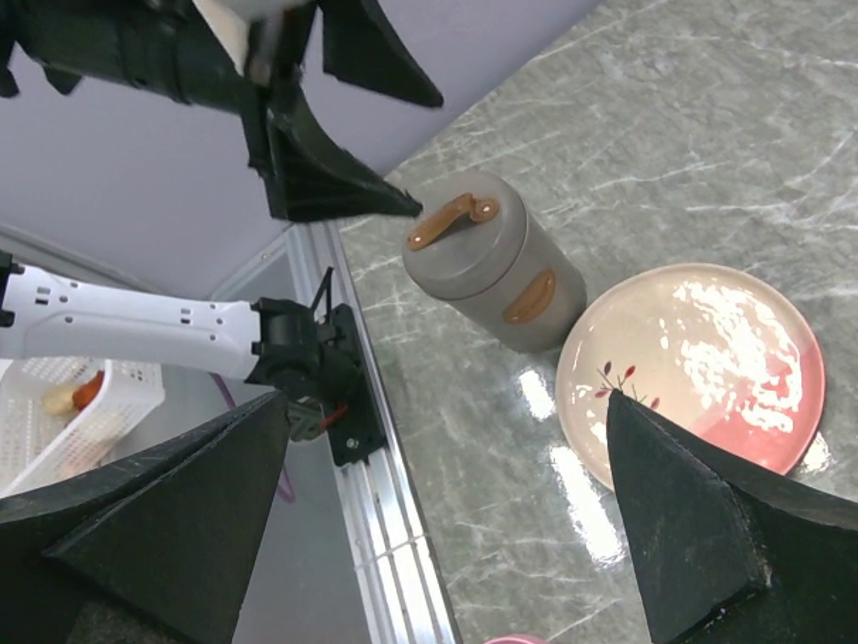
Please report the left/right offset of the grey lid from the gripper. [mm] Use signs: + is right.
+7
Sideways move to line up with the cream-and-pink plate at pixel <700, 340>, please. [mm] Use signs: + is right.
+201
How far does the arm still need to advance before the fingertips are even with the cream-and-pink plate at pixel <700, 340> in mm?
215
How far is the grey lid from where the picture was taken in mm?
420
